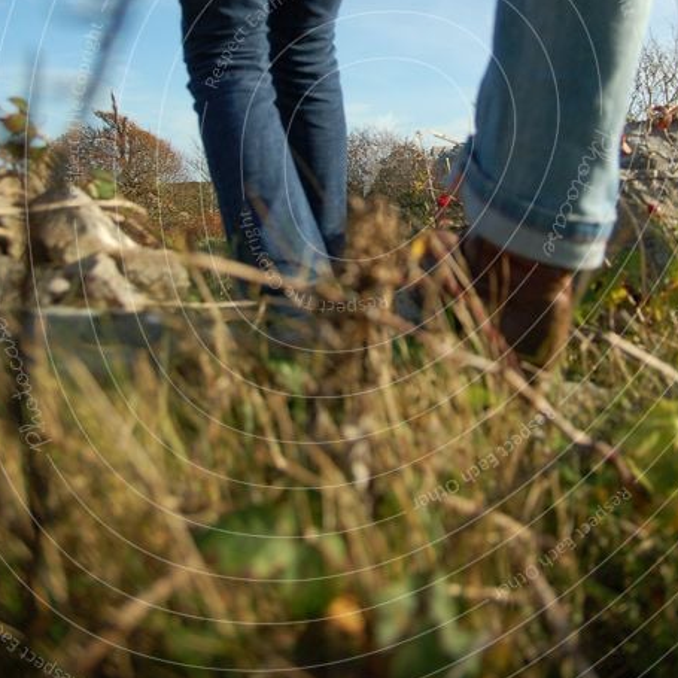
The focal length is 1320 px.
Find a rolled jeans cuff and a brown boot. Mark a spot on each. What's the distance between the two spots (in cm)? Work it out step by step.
Rolled jeans cuff: pixel (535, 237), depth ~ 178.0 cm
Brown boot: pixel (525, 300), depth ~ 178.0 cm
Difference in the image plane ~ 8.5 cm
Depth difference = 178.0 - 178.0 = 0.0 cm
Total distance = sqrt(difference in the image plane**2 + depth difference**2) = sqrt(8.5**2 + 0.0**2) = 8.5 cm
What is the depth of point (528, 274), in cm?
178.0
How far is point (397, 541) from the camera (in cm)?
134.1
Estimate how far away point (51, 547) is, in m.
1.31
